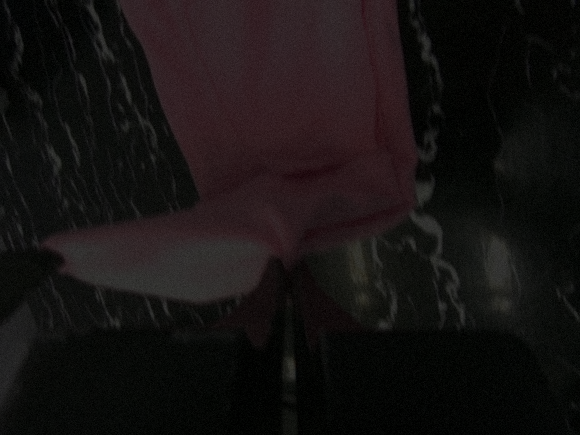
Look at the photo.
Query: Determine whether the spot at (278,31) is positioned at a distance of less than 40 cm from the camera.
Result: yes
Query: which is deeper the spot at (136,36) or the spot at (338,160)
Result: the spot at (136,36)
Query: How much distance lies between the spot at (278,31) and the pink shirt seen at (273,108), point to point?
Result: 5.9 cm
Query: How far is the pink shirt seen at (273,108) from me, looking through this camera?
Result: 29.7 cm
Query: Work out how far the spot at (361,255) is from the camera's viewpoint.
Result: 31.0 cm
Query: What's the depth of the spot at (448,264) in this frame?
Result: 27.8 cm
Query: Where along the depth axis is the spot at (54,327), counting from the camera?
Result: 62.4 cm
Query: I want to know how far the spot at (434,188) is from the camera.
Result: 26.7 cm
